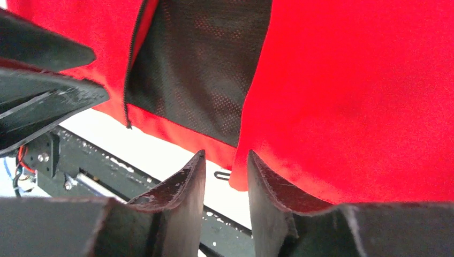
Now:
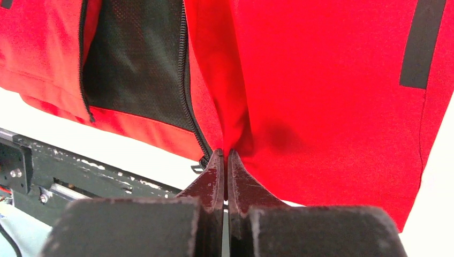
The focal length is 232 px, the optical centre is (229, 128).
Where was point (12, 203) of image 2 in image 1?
[35, 182]
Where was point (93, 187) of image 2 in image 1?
[120, 186]
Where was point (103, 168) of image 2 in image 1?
[131, 170]
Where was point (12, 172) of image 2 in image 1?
[40, 156]
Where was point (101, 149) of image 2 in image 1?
[133, 152]
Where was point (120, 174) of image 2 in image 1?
[149, 180]
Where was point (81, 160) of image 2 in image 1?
[109, 158]
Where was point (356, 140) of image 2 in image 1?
hidden
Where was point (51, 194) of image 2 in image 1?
[76, 183]
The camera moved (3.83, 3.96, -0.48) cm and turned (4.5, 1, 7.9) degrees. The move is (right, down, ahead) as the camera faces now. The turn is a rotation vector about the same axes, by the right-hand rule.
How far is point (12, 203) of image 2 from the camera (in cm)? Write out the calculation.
Match in image 1: (35, 182)
Lens distortion: small
With the camera's turn undone = (35, 182) rotated by (-4.5, -1, -7.9) degrees = (34, 230)
Disparity in y = 230 - 203 = 27 px
Pixels from centre = 230 - 128 = 102 px
Depth = (focal length · move down - pixels from centre · move ahead) / disparity = (232 · 3.96 - 102 · (-0.48)) / 27 = (918.72 - (-48.96)) / 27 = 967.68 / 27 = 35.8 cm
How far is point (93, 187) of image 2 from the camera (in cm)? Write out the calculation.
Match in image 1: (120, 186)
Lens distortion: small
With the camera's turn undone = (120, 186) rotated by (-4.5, -1, -7.9) degrees = (123, 222)
Disparity in y = 222 - 187 = 35 px
Pixels from centre = 222 - 128 = 94 px
Depth = (focal length · move down - pixels from centre · move ahead) / disparity = (232 · 3.96 - 94 · (-0.48)) / 35 = (918.72 - (-45.12)) / 35 = 963.84 / 35 = 27.5 cm
